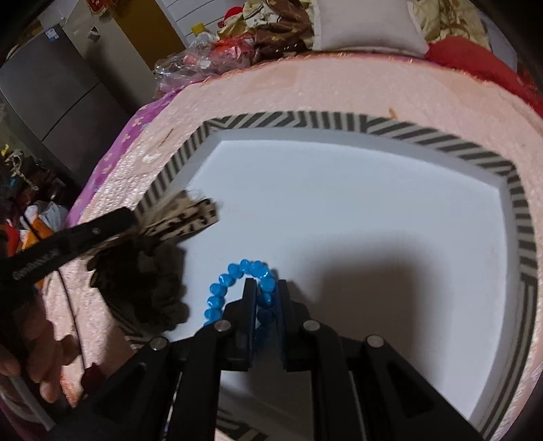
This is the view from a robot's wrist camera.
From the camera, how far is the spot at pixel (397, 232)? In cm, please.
11.8 cm
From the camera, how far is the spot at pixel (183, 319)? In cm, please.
14.1 cm
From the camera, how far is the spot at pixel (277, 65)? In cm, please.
36.6 cm
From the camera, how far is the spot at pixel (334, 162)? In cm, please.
16.3 cm
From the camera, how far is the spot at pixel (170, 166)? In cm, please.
20.3 cm
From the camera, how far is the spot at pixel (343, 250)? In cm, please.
12.7 cm
